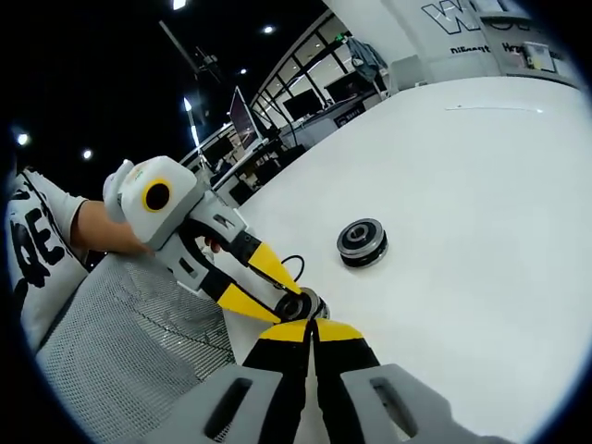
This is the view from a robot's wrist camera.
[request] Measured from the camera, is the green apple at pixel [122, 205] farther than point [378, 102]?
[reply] I don't see the green apple anywhere in the frame.
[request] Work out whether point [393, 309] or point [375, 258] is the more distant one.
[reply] point [375, 258]
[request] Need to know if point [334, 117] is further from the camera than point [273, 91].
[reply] no
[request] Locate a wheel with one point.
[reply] [305, 303]
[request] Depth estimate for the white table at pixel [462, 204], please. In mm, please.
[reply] around 131 millimeters
